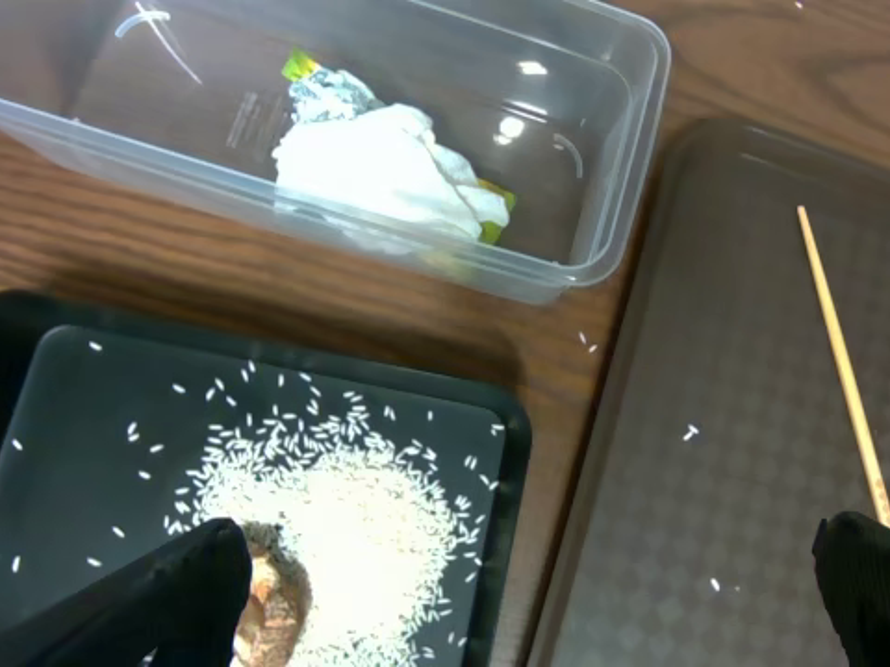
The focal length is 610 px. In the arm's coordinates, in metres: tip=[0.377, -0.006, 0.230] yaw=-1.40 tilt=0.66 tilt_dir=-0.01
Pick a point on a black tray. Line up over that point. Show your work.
Black tray: at (62, 369)
Where the gripper would land: (470, 479)
Offset right in the picture: about -0.214 m
Offset up in the picture: about 0.054 m
Picture right, in the arm's axes = (cos(yaw), sin(yaw)) = (cos(-1.40), sin(-1.40)) = (0.170, -0.985)
Picture up, in the arm's axes = (-sin(yaw), cos(yaw)) = (0.985, 0.170)
Move = offset right * picture right + offset up * picture up = -0.214 * (0.170, -0.985) + 0.054 * (0.985, 0.170) = (0.017, 0.220) m
New position = tip + move = (0.377, -0.006) + (0.017, 0.220) = (0.394, 0.214) m
Length of the move = sqrt(0.017^2 + 0.220^2) = 0.221 m
Lined up already (within 0.02 m)? 0.221 >= 0.02, so no
